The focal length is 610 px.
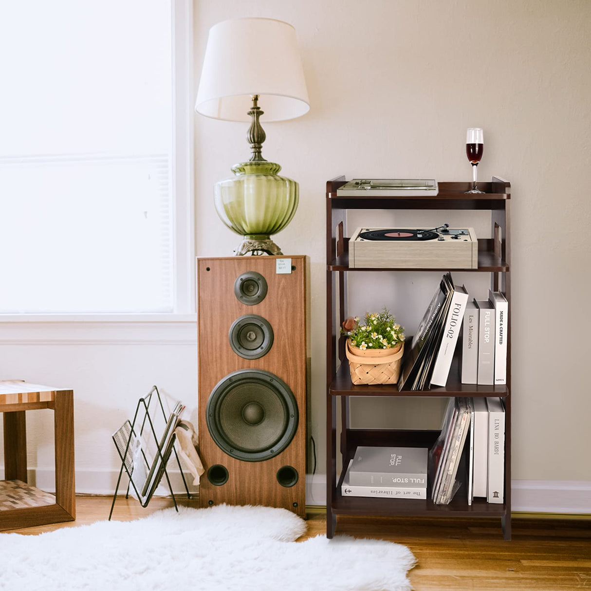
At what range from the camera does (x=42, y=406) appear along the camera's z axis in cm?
218

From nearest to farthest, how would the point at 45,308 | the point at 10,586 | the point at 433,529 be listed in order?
the point at 10,586 < the point at 433,529 < the point at 45,308

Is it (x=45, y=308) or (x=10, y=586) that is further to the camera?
(x=45, y=308)

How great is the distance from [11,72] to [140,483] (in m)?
1.74

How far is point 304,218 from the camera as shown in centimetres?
235

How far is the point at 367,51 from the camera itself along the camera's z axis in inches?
90.3

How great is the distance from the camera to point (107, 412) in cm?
247

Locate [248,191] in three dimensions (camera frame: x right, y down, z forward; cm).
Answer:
(-16, -35, 205)

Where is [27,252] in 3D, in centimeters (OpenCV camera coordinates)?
(-112, -18, 255)

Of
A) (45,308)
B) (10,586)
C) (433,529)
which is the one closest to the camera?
(10,586)

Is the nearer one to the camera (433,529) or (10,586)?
(10,586)

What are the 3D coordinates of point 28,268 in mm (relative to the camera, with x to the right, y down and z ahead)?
(-1114, -111, 2553)

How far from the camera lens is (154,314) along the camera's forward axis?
7.91 feet

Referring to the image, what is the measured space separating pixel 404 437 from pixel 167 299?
1.08 metres

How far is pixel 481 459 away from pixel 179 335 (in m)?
1.20

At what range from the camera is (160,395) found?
7.98 feet

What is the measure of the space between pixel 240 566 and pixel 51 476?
1.11 metres

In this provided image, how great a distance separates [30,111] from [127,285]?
819mm

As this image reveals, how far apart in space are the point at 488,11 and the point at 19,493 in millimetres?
2503

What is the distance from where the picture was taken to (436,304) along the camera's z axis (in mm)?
1992

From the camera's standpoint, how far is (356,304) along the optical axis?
235 cm

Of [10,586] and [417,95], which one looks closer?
[10,586]

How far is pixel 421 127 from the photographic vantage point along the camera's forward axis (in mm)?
2285
